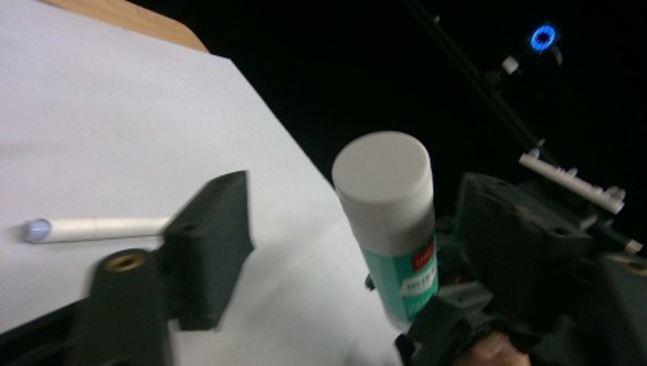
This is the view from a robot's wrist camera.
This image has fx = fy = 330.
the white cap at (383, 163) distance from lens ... 0.087 meters.
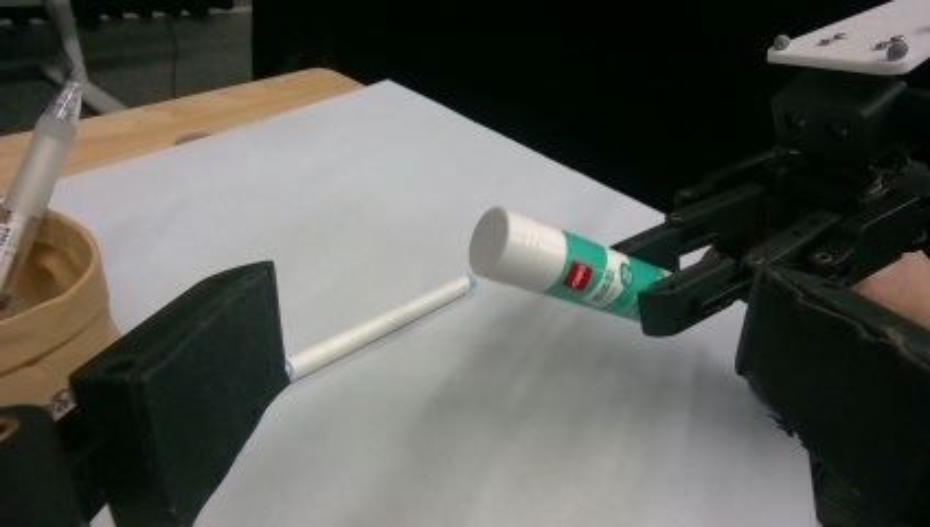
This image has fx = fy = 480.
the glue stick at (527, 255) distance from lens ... 0.164 meters.
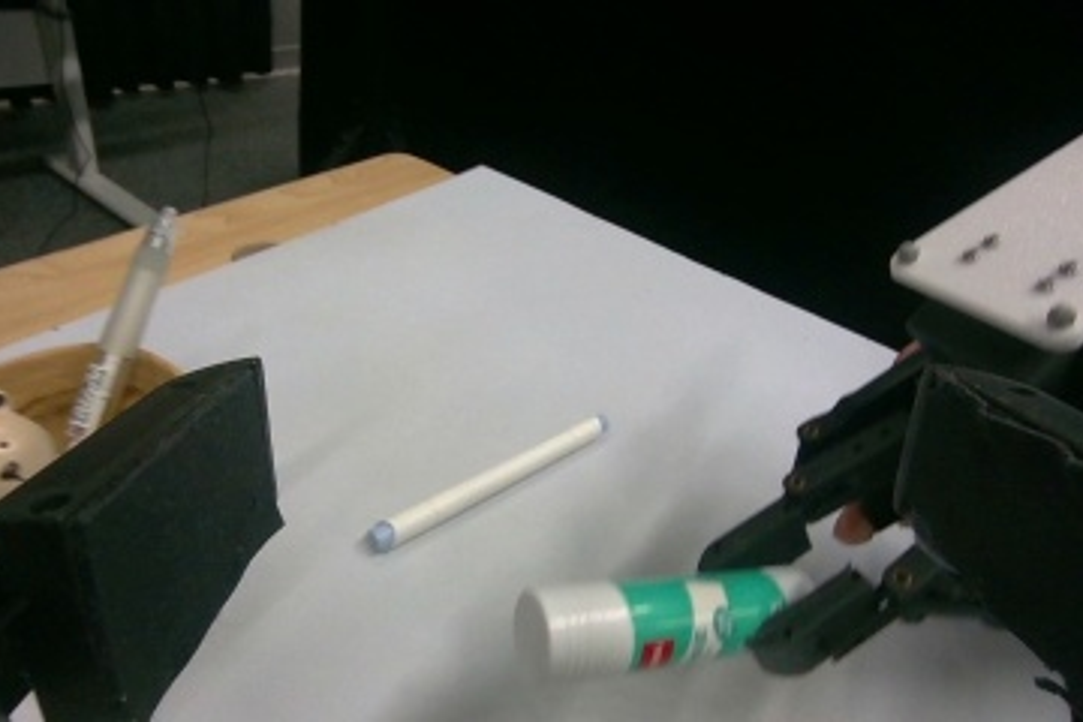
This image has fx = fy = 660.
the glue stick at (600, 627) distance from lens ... 0.175 meters.
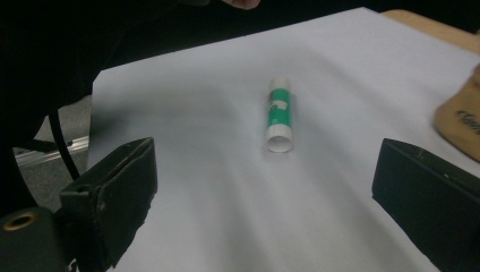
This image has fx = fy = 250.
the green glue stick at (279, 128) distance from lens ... 0.225 meters.
